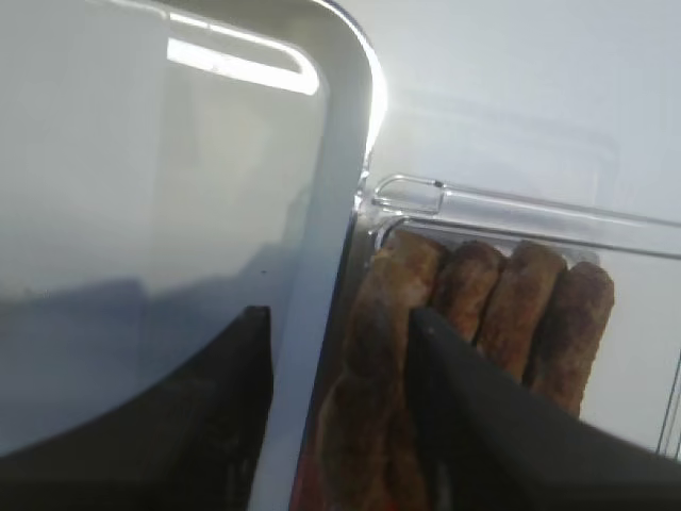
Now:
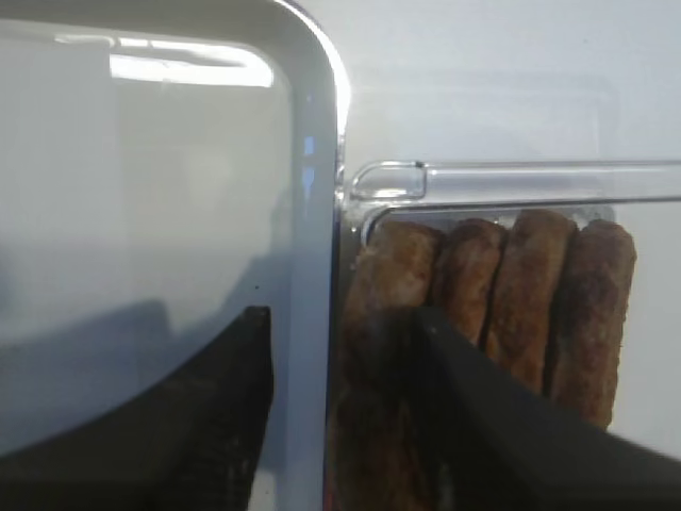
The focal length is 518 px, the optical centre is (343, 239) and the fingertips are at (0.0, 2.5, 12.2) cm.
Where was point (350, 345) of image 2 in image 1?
[356, 333]
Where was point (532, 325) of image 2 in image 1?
[517, 344]
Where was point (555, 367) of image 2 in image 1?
[531, 385]
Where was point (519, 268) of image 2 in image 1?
[513, 292]
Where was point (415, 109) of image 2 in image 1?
[440, 133]
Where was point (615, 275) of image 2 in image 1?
[596, 313]
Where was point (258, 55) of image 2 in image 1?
[305, 57]
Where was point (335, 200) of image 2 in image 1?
[354, 203]
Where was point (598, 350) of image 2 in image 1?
[571, 377]
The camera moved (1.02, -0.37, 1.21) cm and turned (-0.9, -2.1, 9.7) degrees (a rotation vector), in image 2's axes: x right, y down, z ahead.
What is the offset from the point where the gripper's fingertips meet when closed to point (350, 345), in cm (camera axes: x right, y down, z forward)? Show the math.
Match in image 1: (356, 333)
Lens distortion: small
Corrected for the turn = (356, 333) rotated by (0.9, 2.1, -9.7) degrees = (390, 320)
Shift in x = 390 − 350 = 40 px
Pixels from centre = 390 − 343 = 47 px
Depth = (focal length × move right − pixels from centre × move ahead) ÷ shift = (518 × 1.02 − 47 × 1.21) ÷ 40 = (528.36 − 56.87) ÷ 40 = 471.49 ÷ 40 = 11.8 cm
Right of the camera = (x − centre x) × depth ÷ focal length = (350 − 343) × 11.8 ÷ 518 = 0.2 cm
Down from the camera = (y − centre y) × depth ÷ focal length = (345 − 239) × 11.8 ÷ 518 = 2.4 cm
From the fingertips = (right, down, depth) − fingertips = (0.2, 2.4, 11.8) − (0.0, 2.5, 12.2) = (0.2, -0.1, -0.4) cm
Between the fingers? yes
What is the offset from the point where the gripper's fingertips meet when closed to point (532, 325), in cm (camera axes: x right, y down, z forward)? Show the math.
Match in image 1: (517, 344)
Lens distortion: small
Corrected for the turn = (517, 344) rotated by (0.9, 2.1, -9.7) degrees = (553, 304)
Shift in x = 553 − 532 = 21 px
Pixels from centre = 553 − 343 = 210 px
Depth = (focal length × move right − pixels from centre × move ahead) ÷ shift = (518 × 1.02 − 210 × 1.21) ÷ 21 = (528.36 − 254.1) ÷ 21 = 274.26 ÷ 21 = 13.1 cm
Right of the camera = (x − centre x) × depth ÷ focal length = (532 − 343) × 13.1 ÷ 518 = 4.8 cm
Down from the camera = (y − centre y) × depth ÷ focal length = (325 − 239) × 13.1 ÷ 518 = 2.2 cm
From the fingertips = (right, down, depth) − fingertips = (4.8, 2.2, 13.1) − (0.0, 2.5, 12.2) = (4.8, -0.3, 0.9) cm
Between the fingers? maybe
